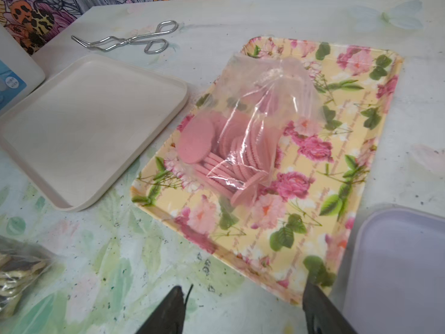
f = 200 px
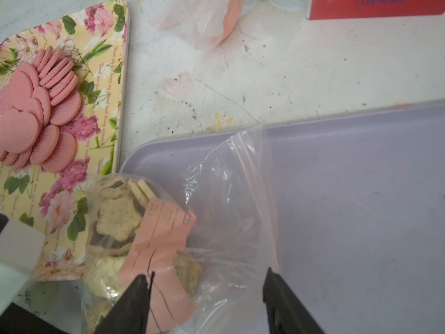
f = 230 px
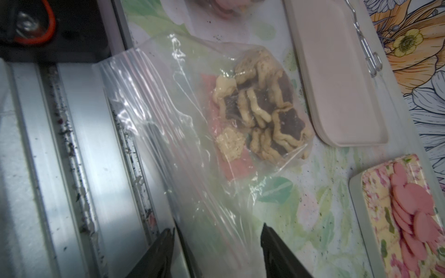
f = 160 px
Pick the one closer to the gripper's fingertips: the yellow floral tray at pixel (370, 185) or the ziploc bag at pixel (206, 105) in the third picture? The ziploc bag.
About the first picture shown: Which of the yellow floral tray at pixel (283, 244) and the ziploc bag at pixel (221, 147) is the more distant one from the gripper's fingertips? The ziploc bag.
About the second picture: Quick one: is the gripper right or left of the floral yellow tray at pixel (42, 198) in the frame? Right.
